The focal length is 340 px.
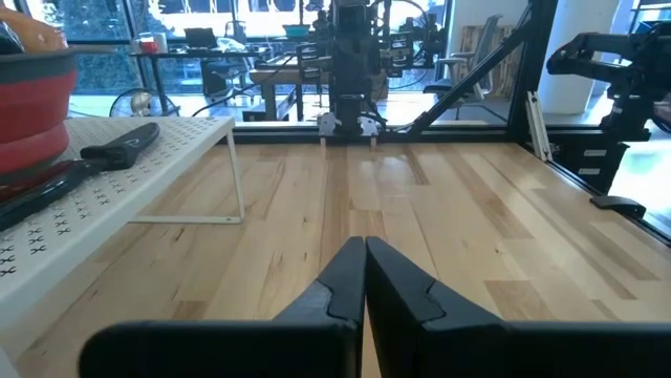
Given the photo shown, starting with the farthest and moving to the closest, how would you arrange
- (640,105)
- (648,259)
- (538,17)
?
(640,105)
(538,17)
(648,259)

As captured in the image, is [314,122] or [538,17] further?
[314,122]

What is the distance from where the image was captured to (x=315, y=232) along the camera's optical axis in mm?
426

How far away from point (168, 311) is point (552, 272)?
1.255 ft

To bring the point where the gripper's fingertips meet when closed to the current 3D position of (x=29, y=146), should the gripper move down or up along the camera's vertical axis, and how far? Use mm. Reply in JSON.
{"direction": "up", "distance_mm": 51}

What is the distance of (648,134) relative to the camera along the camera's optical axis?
0.719 m

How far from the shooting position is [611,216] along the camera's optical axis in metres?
0.450

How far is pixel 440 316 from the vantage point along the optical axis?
58 millimetres

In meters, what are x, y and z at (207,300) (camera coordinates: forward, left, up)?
(0.322, 0.124, -0.103)

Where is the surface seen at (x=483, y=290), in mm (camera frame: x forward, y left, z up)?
(331, -143, -96)

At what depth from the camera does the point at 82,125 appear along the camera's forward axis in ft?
1.216

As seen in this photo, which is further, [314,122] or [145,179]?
[314,122]

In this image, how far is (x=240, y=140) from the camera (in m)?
0.749

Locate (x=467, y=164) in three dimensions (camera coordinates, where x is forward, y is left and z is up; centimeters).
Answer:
(62.7, -23.9, 5.2)

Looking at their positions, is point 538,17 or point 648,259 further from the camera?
point 538,17

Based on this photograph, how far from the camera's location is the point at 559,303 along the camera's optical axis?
31.3cm

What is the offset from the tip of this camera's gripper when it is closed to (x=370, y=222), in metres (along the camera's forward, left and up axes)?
(0.336, -0.033, -0.020)

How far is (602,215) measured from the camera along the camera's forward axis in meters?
0.453

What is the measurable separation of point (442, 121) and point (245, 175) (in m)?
0.474

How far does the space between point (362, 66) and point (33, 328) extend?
19.69 inches

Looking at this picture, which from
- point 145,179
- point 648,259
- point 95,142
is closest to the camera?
point 145,179

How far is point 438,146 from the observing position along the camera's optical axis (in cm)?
71.8

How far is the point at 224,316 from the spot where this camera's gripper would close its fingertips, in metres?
0.242

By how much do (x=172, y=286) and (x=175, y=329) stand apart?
1.149 ft

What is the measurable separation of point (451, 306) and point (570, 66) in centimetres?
95.0

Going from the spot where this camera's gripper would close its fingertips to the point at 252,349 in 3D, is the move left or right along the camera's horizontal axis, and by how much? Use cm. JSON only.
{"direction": "left", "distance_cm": 1.9}

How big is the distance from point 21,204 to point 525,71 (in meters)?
0.768
